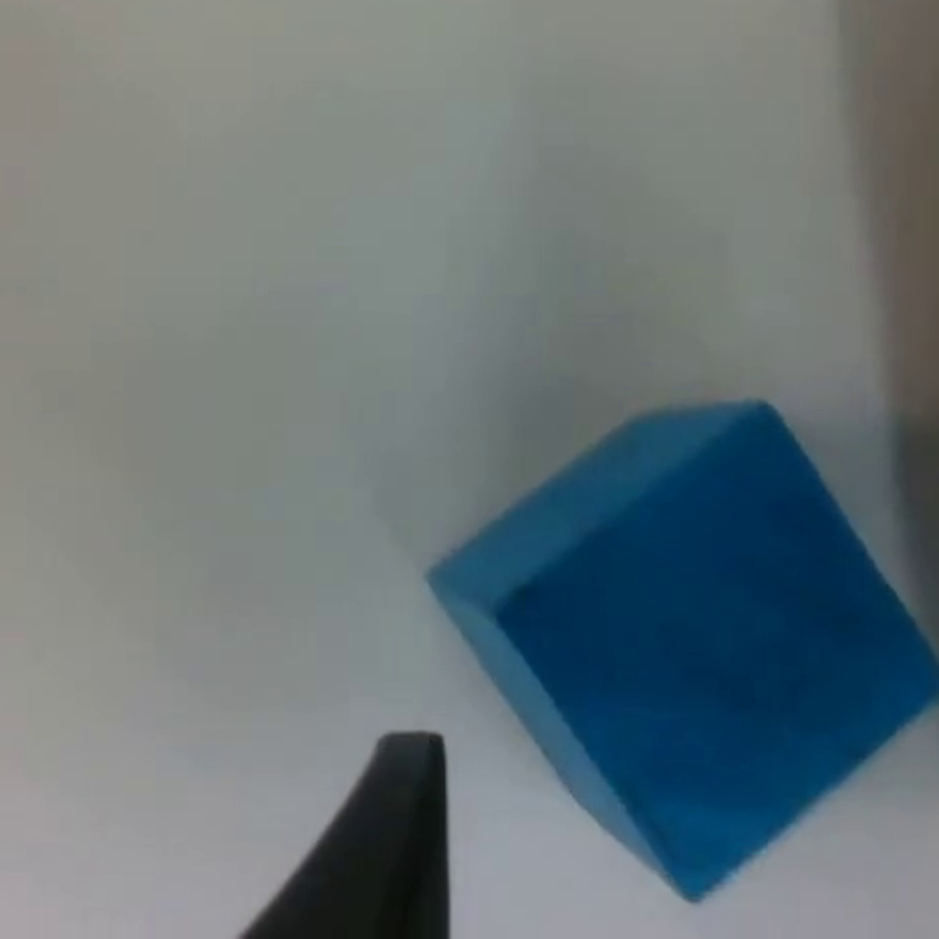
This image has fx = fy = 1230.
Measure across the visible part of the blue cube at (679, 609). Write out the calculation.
Physical span ≈ 6.7 cm
Endpoints: (572, 464), (817, 796)
Span in pixels = √((817 - 572)² + (796 - 464)²) = 413 px
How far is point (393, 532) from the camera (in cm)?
20.7
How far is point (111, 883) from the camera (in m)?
0.195
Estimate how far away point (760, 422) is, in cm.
17.1
